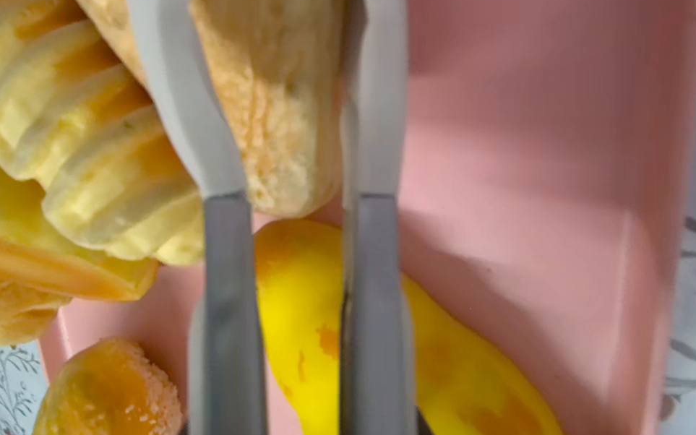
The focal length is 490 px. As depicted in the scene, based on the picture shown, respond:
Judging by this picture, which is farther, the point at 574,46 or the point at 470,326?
the point at 470,326

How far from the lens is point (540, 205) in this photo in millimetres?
128

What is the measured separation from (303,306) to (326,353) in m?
0.013

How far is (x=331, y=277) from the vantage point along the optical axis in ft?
0.453

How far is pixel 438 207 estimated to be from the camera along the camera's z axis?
0.140 metres

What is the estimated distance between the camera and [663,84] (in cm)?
10.6

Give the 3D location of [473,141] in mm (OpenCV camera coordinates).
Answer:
(32, -19, 129)

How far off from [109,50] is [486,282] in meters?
0.120

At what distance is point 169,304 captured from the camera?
0.213m

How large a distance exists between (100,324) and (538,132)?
22.4cm

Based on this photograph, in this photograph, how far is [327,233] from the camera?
14.6cm

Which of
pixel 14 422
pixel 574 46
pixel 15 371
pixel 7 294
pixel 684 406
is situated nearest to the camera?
pixel 574 46

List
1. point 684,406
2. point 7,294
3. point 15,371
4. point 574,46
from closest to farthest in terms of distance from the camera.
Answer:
1. point 574,46
2. point 684,406
3. point 7,294
4. point 15,371

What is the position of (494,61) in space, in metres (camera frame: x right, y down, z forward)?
(0.036, -0.036, 0.119)

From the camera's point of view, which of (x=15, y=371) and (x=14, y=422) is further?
(x=14, y=422)

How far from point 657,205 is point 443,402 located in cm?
6.5

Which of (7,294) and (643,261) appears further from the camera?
(7,294)

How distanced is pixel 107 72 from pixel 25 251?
6.4 cm

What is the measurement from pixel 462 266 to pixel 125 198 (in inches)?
3.69

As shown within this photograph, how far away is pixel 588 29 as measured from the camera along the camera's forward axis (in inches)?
4.25

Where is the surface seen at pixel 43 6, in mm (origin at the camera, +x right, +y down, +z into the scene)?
(-83, -54, 120)

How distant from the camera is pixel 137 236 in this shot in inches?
4.98

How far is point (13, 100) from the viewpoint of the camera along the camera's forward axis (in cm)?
11.9
